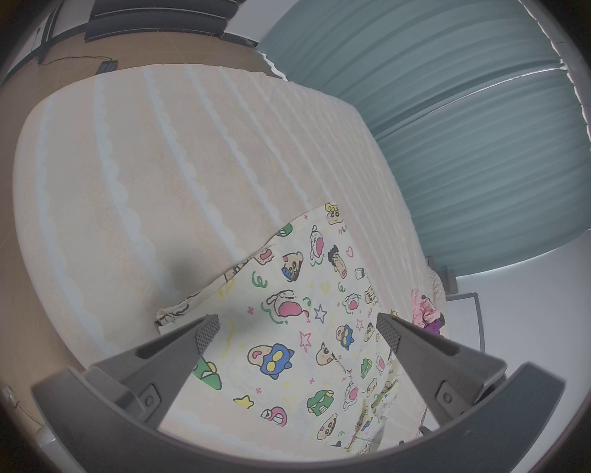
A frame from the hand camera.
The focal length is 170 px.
Point (x=398, y=323) is at a depth of 2.7 inches.
The Euclidean distance from point (x=328, y=211) to point (x=399, y=187) measures 56.7 inches.
The distance between the lens and point (x=369, y=343) is 12.2 inches.
